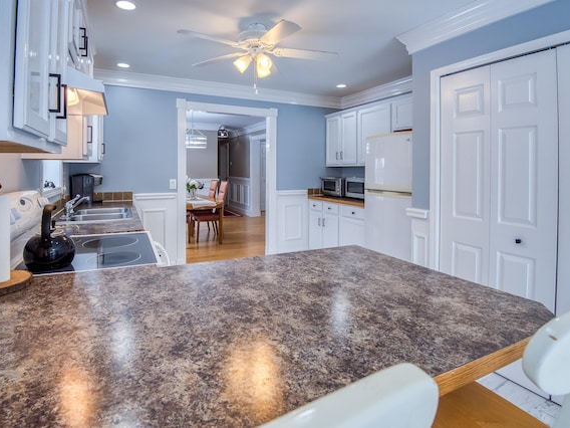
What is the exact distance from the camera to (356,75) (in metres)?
4.00

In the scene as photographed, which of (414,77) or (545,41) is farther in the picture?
(414,77)

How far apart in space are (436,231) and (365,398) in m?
2.61

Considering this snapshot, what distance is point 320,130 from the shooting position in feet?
17.1

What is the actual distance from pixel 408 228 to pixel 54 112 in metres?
2.95

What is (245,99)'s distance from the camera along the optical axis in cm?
463

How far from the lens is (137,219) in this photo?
9.50ft

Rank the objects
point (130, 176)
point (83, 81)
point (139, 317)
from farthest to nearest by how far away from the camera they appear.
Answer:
1. point (130, 176)
2. point (83, 81)
3. point (139, 317)

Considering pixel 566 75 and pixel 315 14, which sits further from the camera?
pixel 315 14

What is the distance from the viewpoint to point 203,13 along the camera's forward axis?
8.14 ft

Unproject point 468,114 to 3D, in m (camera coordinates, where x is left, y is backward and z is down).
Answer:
(-1.23, -2.42, -0.67)

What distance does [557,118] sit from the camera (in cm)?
196

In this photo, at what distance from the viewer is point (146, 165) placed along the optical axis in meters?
4.16

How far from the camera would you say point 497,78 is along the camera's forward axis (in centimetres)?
226

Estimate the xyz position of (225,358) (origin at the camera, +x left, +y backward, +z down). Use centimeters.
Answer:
(12, -70, 28)

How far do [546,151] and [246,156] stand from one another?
7999 mm

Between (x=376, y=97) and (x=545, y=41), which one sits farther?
(x=376, y=97)

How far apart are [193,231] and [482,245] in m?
4.66

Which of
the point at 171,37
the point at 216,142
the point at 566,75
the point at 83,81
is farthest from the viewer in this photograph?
the point at 216,142

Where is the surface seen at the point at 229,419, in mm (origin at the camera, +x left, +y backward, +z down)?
(81, -516, 297)

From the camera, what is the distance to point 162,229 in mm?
4268

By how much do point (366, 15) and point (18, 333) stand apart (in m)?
2.66

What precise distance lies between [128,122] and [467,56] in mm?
3407
